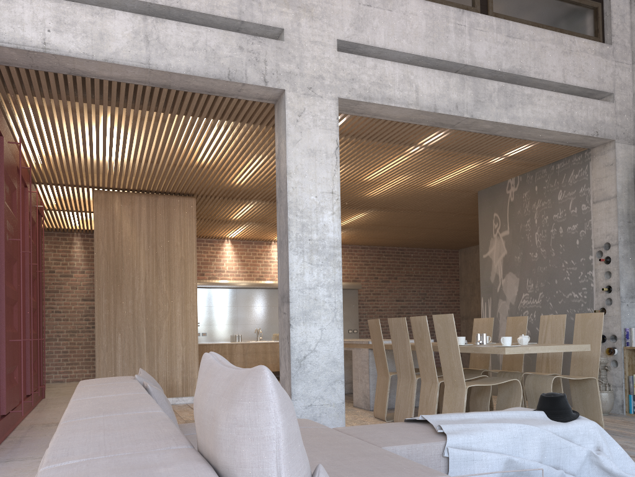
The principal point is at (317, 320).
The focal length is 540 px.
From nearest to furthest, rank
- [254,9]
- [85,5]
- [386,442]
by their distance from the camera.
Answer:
[386,442]
[85,5]
[254,9]

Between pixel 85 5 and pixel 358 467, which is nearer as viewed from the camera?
pixel 358 467

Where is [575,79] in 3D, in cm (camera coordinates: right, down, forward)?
(296, -276, 625)

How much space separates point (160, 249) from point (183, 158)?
6.16 ft

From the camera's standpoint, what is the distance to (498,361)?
8383mm

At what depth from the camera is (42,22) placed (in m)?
4.22

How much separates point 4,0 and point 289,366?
3635 mm

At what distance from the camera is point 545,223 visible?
748 cm

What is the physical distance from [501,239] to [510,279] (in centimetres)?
66

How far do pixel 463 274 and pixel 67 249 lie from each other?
9905 mm

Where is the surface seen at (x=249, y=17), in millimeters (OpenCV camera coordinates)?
(-604, -2689, 4836)

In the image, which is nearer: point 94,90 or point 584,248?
point 94,90

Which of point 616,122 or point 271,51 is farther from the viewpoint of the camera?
point 616,122

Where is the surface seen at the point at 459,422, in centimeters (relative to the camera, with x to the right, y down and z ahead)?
(85, 61, 326)

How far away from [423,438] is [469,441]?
252mm

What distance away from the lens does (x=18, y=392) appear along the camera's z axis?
19.3 feet

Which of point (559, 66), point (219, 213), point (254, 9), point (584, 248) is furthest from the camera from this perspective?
point (219, 213)

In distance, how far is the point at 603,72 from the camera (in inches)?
253

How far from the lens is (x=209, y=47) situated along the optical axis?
4697mm

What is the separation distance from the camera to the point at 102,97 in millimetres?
5189

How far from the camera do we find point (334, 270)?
16.6 feet

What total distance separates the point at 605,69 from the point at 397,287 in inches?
327

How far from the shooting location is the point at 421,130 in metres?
6.05
